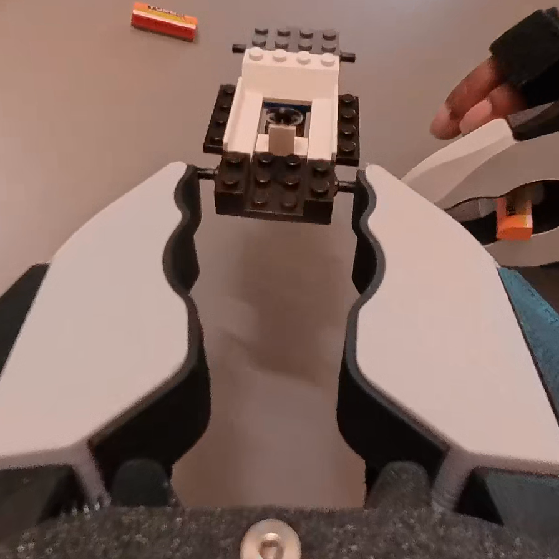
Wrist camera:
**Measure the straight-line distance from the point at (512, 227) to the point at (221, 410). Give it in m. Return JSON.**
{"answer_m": 0.139}

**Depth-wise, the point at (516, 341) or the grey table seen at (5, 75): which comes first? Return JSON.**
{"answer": "point at (516, 341)"}

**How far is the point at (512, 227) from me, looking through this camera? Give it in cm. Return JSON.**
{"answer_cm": 20.5}

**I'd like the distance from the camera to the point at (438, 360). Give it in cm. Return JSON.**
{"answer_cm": 7.7}

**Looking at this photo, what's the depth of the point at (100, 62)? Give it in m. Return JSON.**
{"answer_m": 0.229}

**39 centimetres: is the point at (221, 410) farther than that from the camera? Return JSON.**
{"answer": false}

